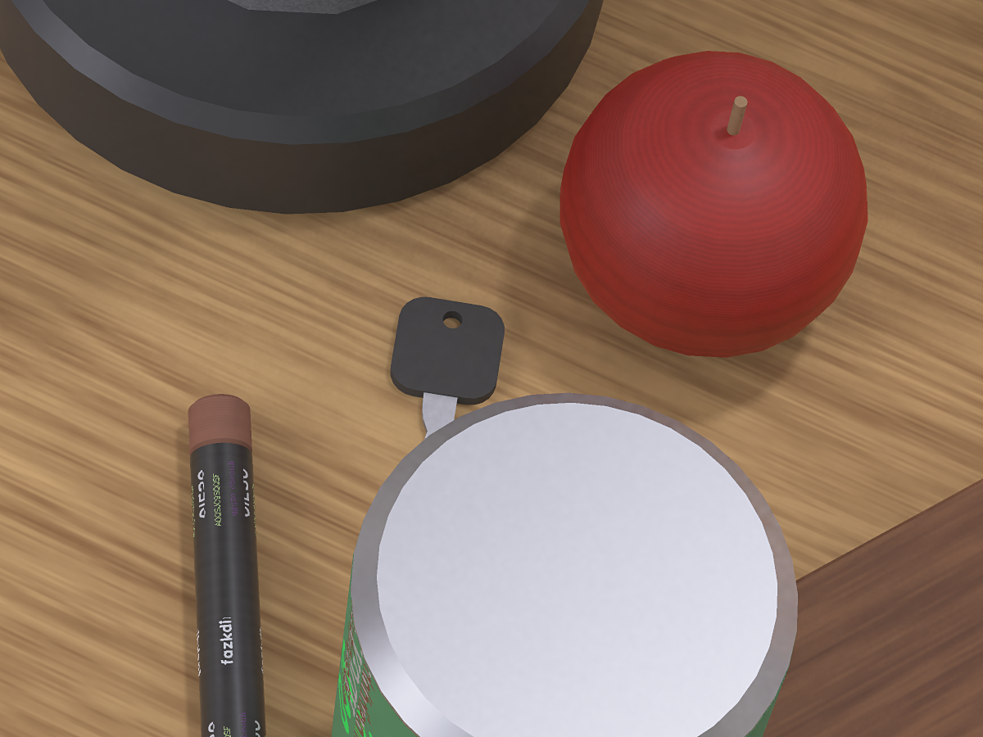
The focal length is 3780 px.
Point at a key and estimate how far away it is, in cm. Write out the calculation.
Pixel: (446, 356)
Edges: (392, 362), (496, 379)
Span in the image = sqrt((496 - 392)^2 + (379 - 362)^2) = 105 px
True span: about 2.1 cm
Depth = focal length * true span / span in the image = 3780 * 2.1 / 105 = 75.6 cm
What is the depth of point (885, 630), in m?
0.713
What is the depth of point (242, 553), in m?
0.725
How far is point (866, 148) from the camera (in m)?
0.794
